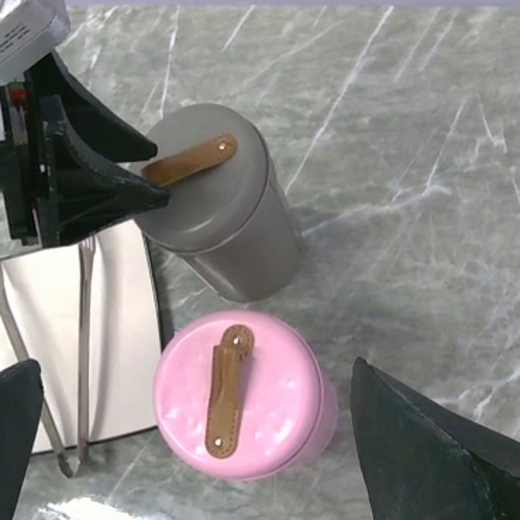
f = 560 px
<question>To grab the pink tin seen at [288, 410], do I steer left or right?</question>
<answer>right</answer>
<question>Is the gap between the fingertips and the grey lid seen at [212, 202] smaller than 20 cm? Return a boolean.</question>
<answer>False</answer>
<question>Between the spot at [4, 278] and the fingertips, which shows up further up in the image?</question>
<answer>The spot at [4, 278]</answer>
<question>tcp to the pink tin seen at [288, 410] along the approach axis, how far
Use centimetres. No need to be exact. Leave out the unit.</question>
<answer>8</answer>
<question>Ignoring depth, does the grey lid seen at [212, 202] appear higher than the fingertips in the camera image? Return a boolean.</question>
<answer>True</answer>
